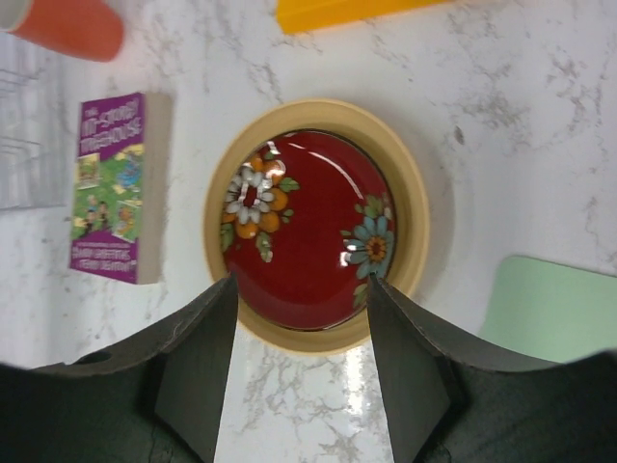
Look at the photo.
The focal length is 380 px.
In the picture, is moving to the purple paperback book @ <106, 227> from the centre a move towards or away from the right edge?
Away from

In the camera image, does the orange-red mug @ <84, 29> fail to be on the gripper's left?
No

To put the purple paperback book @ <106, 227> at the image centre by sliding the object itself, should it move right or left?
Right

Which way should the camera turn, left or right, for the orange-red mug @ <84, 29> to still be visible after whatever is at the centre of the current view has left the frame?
Left

